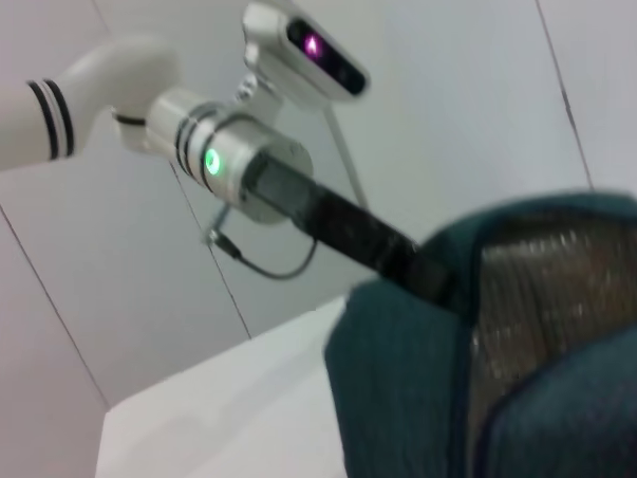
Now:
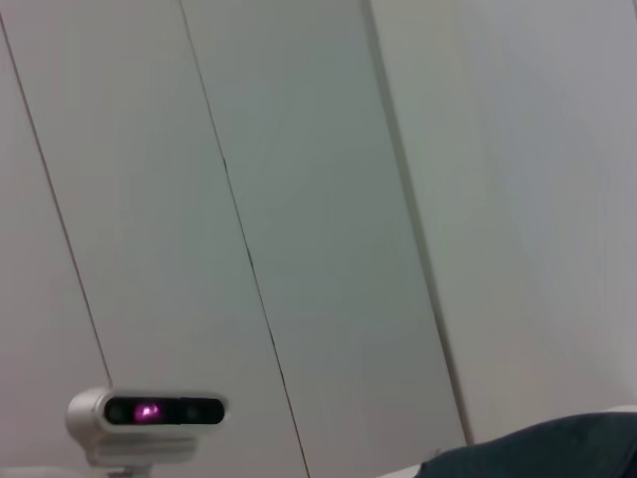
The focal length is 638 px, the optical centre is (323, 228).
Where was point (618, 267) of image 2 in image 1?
[498, 88]
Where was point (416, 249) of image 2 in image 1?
[328, 130]
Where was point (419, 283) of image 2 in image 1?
[336, 162]
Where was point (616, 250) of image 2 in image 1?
[495, 73]
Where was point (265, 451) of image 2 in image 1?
[216, 338]
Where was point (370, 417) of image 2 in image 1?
[308, 292]
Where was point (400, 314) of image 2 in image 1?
hidden
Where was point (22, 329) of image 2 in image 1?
out of view
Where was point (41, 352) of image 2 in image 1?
out of view
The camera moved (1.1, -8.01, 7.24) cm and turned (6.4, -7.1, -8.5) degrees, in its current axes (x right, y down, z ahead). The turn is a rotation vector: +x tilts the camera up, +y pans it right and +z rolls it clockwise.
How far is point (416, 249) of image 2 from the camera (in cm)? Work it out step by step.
Match in image 1: (328, 130)
Lens distortion: small
Corrected for the turn = (328, 130) rotated by (-6.4, 7.1, 8.5) degrees = (416, 209)
Parallax in y = 209 − 249 = -40 px
Pixels from centre = 209 − 228 = -19 px
Depth = (focal length × move down − pixels from centre × move ahead) ÷ parallax = (638 × (-8.01) − (-19) × 7.24) ÷ (-40) = (-5110.38 − (-137.56)) ÷ (-40) = -4972.82 ÷ (-40) = 124.3 cm
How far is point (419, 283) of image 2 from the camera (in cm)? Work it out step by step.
Match in image 1: (336, 162)
Lens distortion: small
Corrected for the turn = (336, 162) rotated by (-6.4, 7.1, 8.5) degrees = (420, 242)
Parallax in y = 242 − 283 = -41 px
Pixels from centre = 242 − 228 = 14 px
Depth = (focal length × move down − pixels from centre × move ahead) ÷ parallax = (638 × (-8.01) − 14 × 7.24) ÷ (-41) = (-5110.38 − 101.36) ÷ (-41) = -5211.74 ÷ (-41) = 127.1 cm
